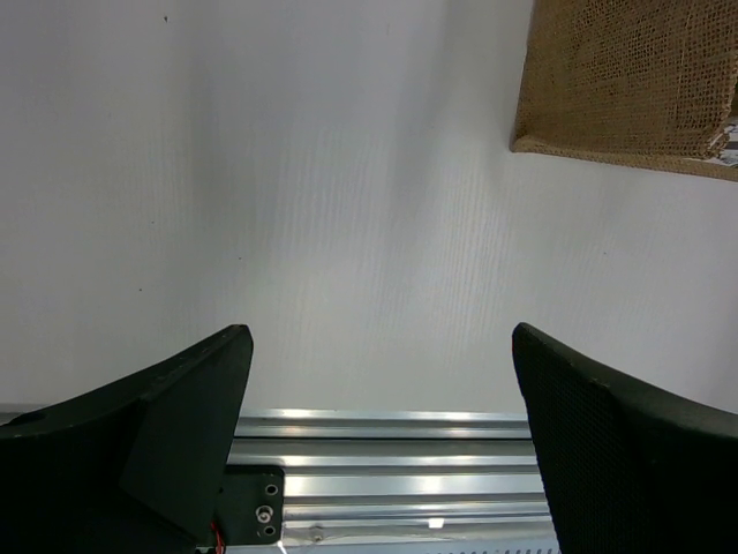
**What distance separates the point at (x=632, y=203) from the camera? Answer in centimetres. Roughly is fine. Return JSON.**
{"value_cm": 34}

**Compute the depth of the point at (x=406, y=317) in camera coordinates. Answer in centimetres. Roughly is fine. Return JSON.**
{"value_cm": 34}

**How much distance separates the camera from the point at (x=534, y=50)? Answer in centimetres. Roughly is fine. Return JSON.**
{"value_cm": 29}

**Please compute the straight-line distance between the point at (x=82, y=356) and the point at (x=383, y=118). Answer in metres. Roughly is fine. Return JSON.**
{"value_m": 0.26}

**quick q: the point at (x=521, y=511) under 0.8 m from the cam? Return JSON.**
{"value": true}

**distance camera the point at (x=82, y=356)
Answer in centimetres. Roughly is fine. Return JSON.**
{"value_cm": 31}

